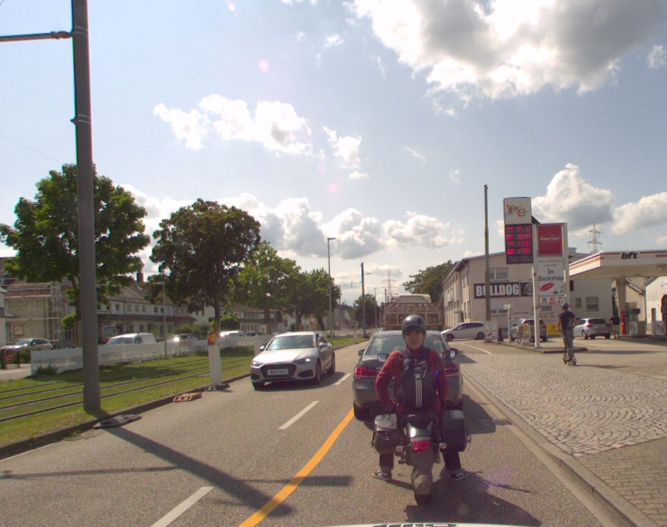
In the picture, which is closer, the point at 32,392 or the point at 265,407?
the point at 265,407

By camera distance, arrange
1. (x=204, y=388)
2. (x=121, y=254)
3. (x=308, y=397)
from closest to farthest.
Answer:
1. (x=308, y=397)
2. (x=204, y=388)
3. (x=121, y=254)

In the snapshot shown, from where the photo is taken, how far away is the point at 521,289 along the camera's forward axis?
47.7 m

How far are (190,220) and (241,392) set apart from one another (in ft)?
95.8

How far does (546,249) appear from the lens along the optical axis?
80.6 ft

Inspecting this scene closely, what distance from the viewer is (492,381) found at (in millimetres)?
12968

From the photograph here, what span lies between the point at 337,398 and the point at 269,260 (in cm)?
5072

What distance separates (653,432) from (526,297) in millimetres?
43756

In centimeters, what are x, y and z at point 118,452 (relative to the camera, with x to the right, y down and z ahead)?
(-280, 249, 716)

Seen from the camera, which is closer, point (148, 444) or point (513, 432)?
point (513, 432)

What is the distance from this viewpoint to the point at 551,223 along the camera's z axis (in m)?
24.6

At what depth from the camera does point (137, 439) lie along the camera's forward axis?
321 inches

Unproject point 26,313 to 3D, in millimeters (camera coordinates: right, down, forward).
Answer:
(-27716, 4844, 52479)

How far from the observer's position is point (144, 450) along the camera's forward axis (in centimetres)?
726

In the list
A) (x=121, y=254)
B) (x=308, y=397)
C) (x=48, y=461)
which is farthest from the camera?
(x=121, y=254)

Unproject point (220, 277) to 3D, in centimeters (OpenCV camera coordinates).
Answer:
(-866, 127, 4350)

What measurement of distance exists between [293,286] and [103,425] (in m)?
52.7

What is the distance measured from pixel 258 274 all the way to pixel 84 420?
5209cm

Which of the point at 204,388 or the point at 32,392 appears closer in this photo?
the point at 204,388

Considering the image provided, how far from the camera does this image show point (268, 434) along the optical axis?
762 centimetres

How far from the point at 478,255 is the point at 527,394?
1561 inches

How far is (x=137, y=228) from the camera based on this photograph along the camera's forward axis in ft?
93.0

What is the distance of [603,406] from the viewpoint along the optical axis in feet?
26.3
